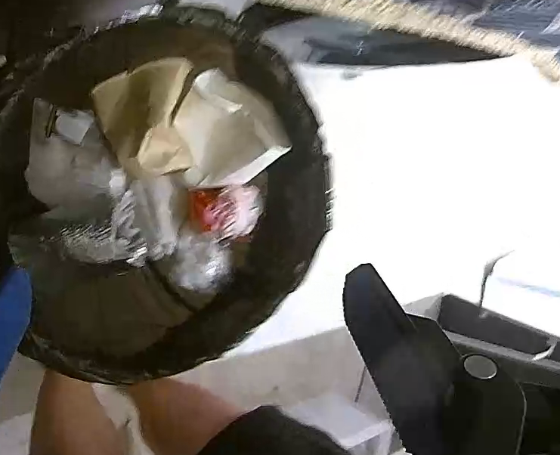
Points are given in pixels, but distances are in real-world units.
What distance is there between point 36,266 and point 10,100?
13.2 cm

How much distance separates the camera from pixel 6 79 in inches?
8.40

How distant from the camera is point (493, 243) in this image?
4.888 feet

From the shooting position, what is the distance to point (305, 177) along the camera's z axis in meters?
0.350

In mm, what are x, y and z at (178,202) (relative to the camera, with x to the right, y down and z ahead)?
(-78, -19, 355)

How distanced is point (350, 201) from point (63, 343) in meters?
0.882

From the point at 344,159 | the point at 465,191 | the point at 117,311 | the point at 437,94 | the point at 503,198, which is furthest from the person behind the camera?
the point at 503,198

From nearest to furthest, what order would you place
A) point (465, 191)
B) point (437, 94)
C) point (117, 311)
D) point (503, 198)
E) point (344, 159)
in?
point (117, 311) → point (344, 159) → point (437, 94) → point (465, 191) → point (503, 198)

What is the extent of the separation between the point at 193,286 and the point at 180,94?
151 millimetres

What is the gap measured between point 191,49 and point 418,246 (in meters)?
1.066

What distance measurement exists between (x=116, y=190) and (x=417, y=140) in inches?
39.48

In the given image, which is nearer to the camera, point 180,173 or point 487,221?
point 180,173

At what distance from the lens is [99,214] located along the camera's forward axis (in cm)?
30.9

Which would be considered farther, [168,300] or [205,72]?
[168,300]

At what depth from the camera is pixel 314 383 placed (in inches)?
45.55

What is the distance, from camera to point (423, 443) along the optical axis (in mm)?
82

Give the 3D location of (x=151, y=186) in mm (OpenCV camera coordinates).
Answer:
(-99, -31, 351)

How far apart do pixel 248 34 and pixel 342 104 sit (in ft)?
2.507

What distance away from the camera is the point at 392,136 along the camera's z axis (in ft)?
3.690

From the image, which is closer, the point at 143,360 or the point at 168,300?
the point at 143,360

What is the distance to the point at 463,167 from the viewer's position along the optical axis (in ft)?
4.305

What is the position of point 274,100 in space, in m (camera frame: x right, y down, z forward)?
(-0.003, -0.092, 0.335)

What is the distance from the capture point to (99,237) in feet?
1.005
